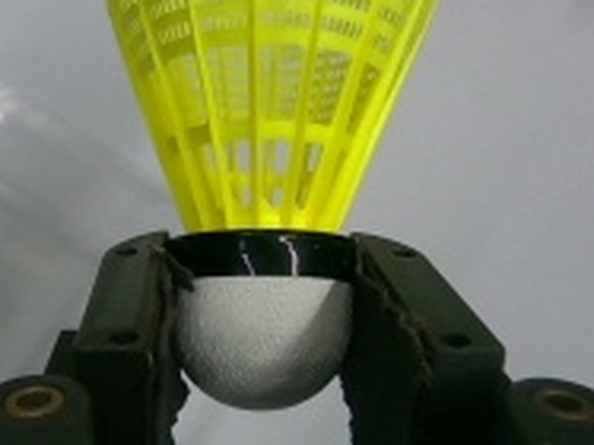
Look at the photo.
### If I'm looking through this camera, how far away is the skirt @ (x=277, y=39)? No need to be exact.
I'd estimate 10 cm.

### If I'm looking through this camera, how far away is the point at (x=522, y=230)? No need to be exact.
I'd estimate 30 cm.

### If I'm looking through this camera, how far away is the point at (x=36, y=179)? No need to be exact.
I'd estimate 25 cm.

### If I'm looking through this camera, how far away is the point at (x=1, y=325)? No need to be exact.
I'd estimate 23 cm.

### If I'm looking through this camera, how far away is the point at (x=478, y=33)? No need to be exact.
I'd estimate 32 cm.

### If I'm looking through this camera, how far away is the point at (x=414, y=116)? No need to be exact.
I'd estimate 30 cm.

